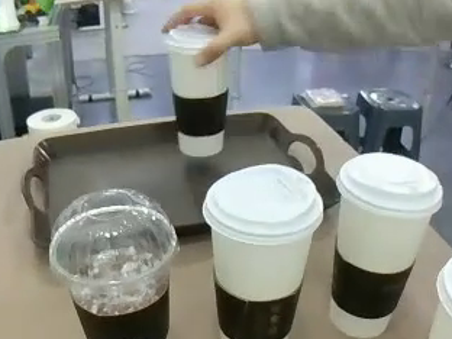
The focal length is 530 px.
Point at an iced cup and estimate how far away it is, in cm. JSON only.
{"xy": [112, 242], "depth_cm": 35.0}
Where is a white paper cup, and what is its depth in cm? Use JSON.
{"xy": [390, 194], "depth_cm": 39.5}
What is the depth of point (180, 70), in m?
0.665
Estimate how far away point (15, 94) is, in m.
2.376
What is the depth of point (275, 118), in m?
0.847
